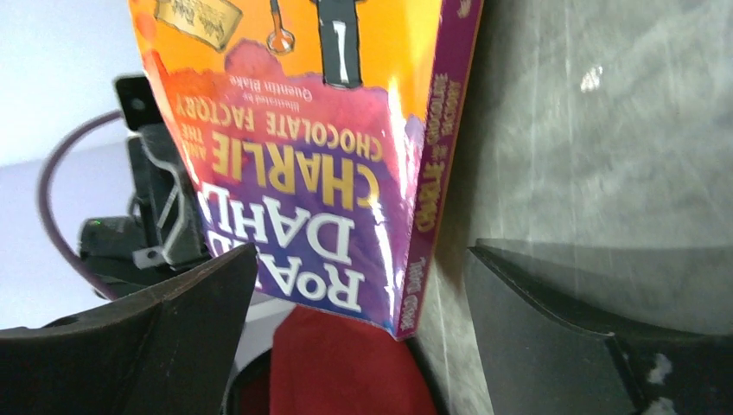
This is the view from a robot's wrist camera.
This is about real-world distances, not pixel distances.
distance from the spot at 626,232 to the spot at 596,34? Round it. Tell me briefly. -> Estimated: 0.04 m.
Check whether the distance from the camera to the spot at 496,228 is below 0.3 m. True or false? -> true
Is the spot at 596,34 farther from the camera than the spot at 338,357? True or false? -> false
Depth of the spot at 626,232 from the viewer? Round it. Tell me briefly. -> Maybe 0.08 m.
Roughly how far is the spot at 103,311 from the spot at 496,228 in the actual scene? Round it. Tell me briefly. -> 0.11 m or so.
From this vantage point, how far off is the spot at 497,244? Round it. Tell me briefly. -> It's 0.13 m away.
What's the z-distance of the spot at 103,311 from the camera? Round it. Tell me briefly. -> About 0.08 m from the camera.
